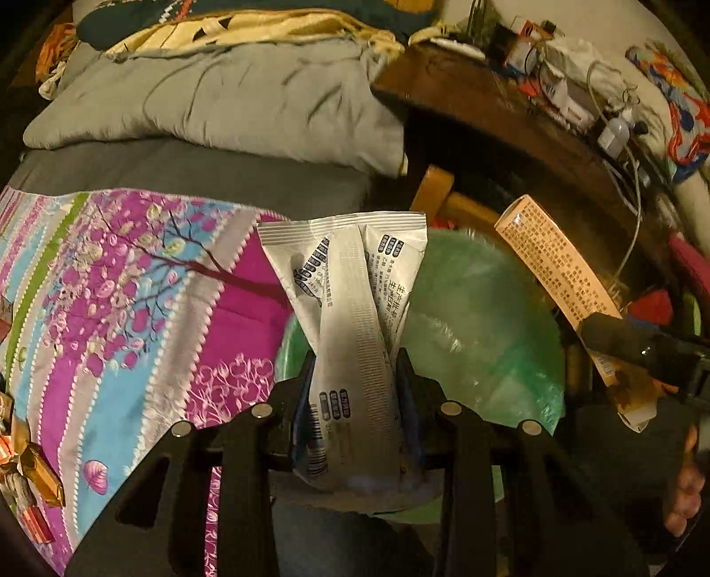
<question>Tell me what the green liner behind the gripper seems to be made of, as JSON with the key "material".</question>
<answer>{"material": "plastic"}</answer>
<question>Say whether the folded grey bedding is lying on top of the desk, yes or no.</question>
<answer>No, the folded grey bedding is on the bed.</answer>
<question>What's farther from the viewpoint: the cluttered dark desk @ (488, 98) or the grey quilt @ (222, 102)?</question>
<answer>the cluttered dark desk</answer>
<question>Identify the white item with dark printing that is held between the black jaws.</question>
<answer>It is a crumpled, empty-looking wrapper.</answer>
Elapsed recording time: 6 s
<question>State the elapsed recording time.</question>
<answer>The elapsed recording time is 6 seconds.</answer>
